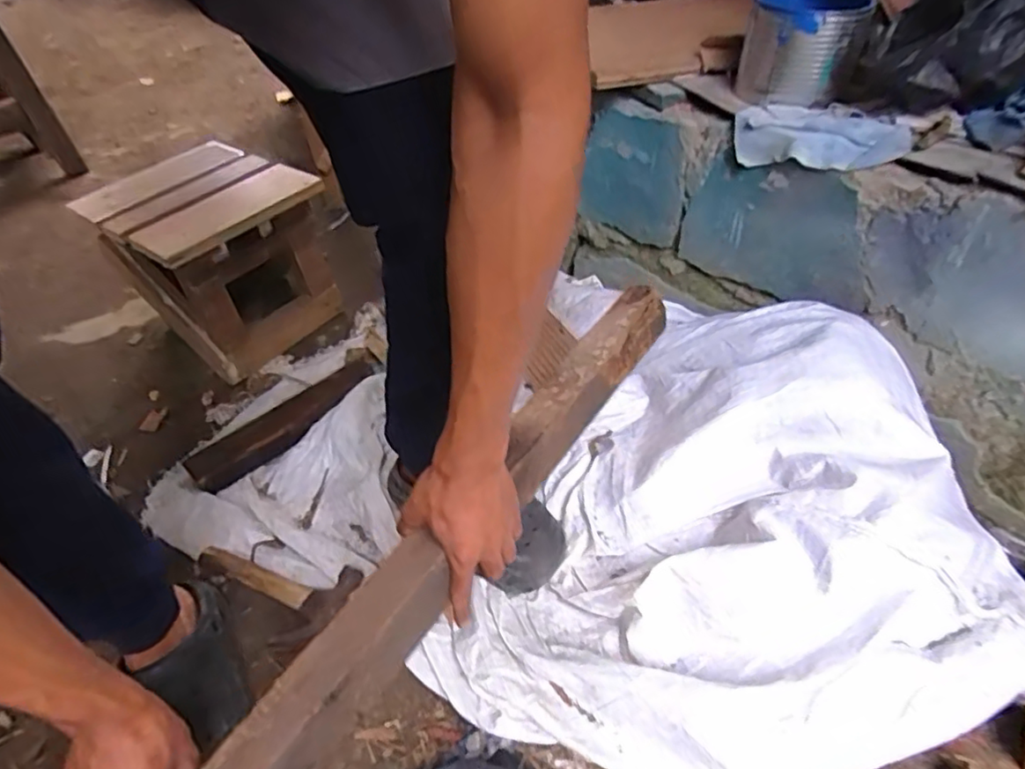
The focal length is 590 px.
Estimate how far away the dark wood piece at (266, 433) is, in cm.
92.9
